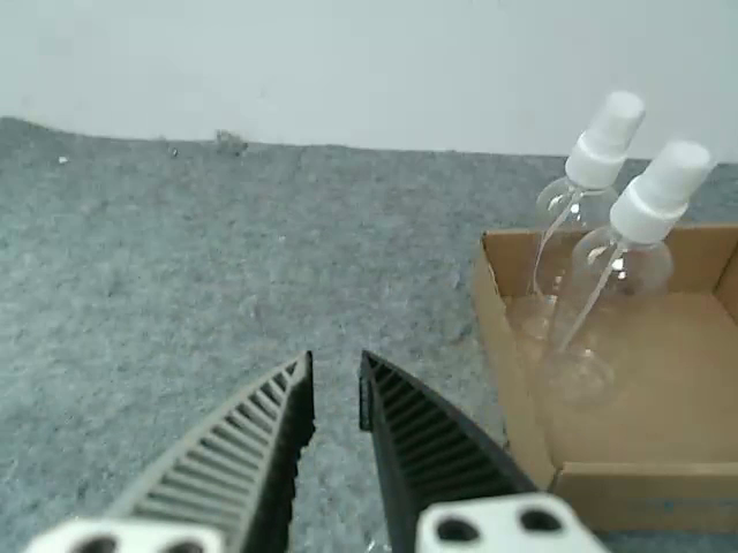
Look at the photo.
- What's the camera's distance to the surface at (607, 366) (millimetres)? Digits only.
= 297
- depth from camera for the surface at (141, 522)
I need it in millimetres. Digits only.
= 76
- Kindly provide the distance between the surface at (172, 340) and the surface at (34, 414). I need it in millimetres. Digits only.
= 80
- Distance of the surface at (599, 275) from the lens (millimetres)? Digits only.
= 227
